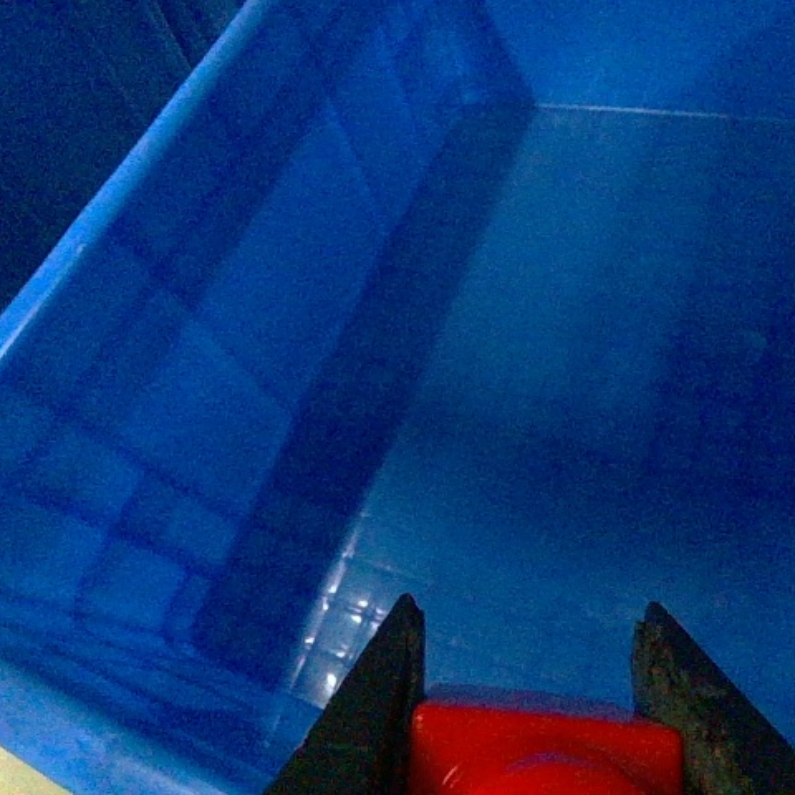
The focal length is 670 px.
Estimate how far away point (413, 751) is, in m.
0.084
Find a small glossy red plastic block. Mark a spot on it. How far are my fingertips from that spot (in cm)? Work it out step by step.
Where the fingertips would meet: pixel (528, 565), depth ≈ 10.1 cm
Small glossy red plastic block: pixel (519, 746), depth ≈ 7.4 cm
Ahead = object depth - fingertip depth = 7.4 - 10.1 = -2.7 cm
Right of the fingertips ≈ -0.3 cm
Down from the fingertips ≈ 1.4 cm
Straight-line distance = √(ahead² + right² + down²) = √((-2.7)² + (-0.3)² + 1.4²) = 3.1 cm
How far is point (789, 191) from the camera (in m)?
0.377
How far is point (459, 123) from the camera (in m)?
0.447
